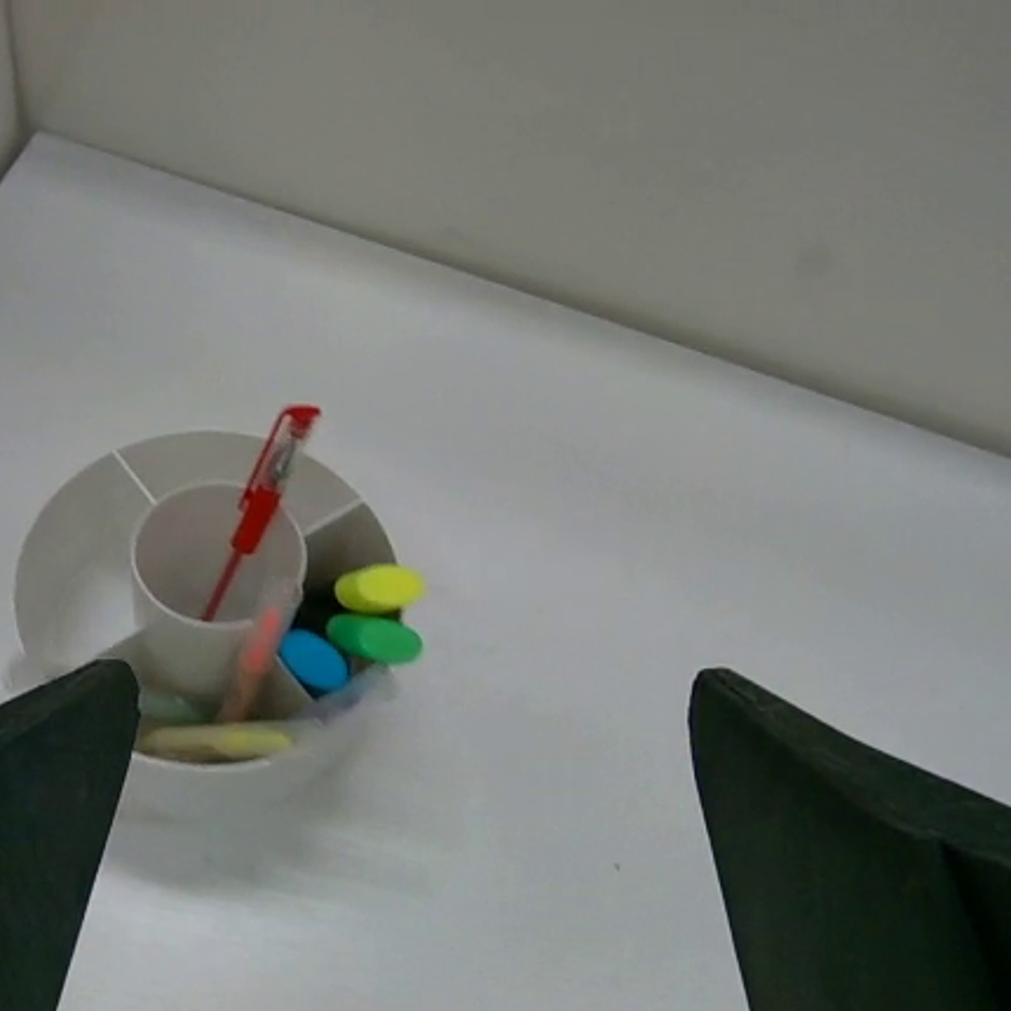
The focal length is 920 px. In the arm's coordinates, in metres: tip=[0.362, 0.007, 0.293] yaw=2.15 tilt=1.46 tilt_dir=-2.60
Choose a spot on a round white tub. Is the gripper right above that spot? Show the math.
Round white tub: pixel (59, 559)
Going straight down, the gripper lands at: (248, 974)
Error right in the image ~ -0.096 m
Error up in the image ~ 0.135 m
Image right, in the arm's axes = (cos(yaw), sin(yaw)) = (cos(2.15), sin(2.15)) = (-0.547, 0.837)
Image up, in the arm's axes = (-sin(yaw), cos(yaw)) = (-0.837, -0.547)
Move = error right * image right + error up * image up = -0.096 * (-0.547, 0.837) + 0.135 * (-0.837, -0.547) = (-0.060, -0.154) m
New position = tip + move = (0.362, 0.007) + (-0.060, -0.154) = (0.302, -0.147) m
Length of the move = sqrt((-0.060)**2 + (-0.154)**2) = 0.165 m
Lined up (within 0.02 m)? 0.165 >= 0.02, so no
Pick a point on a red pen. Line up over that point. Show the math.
Red pen: pixel (263, 489)
Going straight down, the gripper lands at: (248, 974)
Error right in the image ~ -0.023 m
Error up in the image ~ 0.142 m
Image right, in the arm's axes = (cos(yaw), sin(yaw)) = (cos(2.15), sin(2.15)) = (-0.547, 0.837)
Image up, in the arm's axes = (-sin(yaw), cos(yaw)) = (-0.837, -0.547)
Move = error right * image right + error up * image up = -0.023 * (-0.547, 0.837) + 0.142 * (-0.837, -0.547) = (-0.106, -0.097) m
New position = tip + move = (0.362, 0.007) + (-0.106, -0.097) = (0.256, -0.090) m
Length of the move = sqrt((-0.106)**2 + (-0.097)**2) = 0.144 m
Already lined up (within 0.02 m)? 0.144 >= 0.02, so no
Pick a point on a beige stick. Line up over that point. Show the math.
Beige stick: pixel (221, 742)
Going straight down, the gripper lands at: (248, 974)
Error right in the image ~ -0.025 m
Error up in the image ~ 0.063 m
Image right, in the arm's axes = (cos(yaw), sin(yaw)) = (cos(2.15), sin(2.15)) = (-0.547, 0.837)
Image up, in the arm's axes = (-sin(yaw), cos(yaw)) = (-0.837, -0.547)
Move = error right * image right + error up * image up = -0.025 * (-0.547, 0.837) + 0.063 * (-0.837, -0.547) = (-0.039, -0.055) m
New position = tip + move = (0.362, 0.007) + (-0.039, -0.055) = (0.323, -0.048) m
Length of the move = sqrt((-0.039)**2 + (-0.055)**2) = 0.067 m
Already lined up (within 0.02 m)? 0.067 >= 0.02, so no
